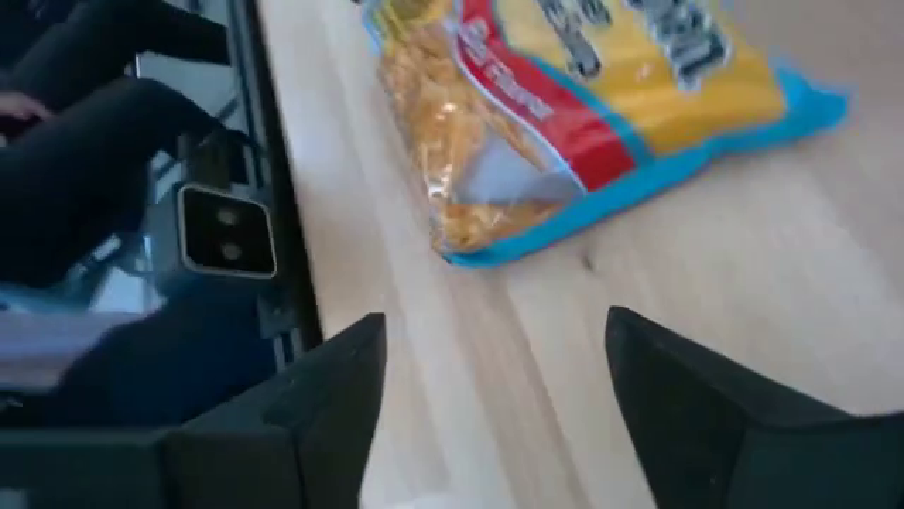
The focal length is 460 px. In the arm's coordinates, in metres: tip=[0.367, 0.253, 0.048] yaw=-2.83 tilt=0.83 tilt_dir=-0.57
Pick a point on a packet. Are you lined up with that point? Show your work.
Packet: at (565, 113)
Where the gripper would land if lowered vertically: (562, 343)
Gap right in the image ≈ 0.015 m
Gap up in the image ≈ 0.062 m
Image right, in the arm's axes = (cos(yaw), sin(yaw)) = (cos(-2.83), sin(-2.83)) = (-0.952, -0.307)
Image up, in the arm's axes = (-sin(yaw), cos(yaw)) = (0.307, -0.952)
Move = gap right · image right + gap up · image up = 0.015 · (-0.952, -0.307) + 0.062 · (0.307, -0.952) = (0.005, -0.064) m
New position = tip + move = (0.367, 0.253) + (0.005, -0.064) = (0.372, 0.189) m
Length of the move = √(0.005² + (-0.064)²) = 0.064 m
Lined up (within 0.02 m)? 0.064 ≥ 0.02, so no
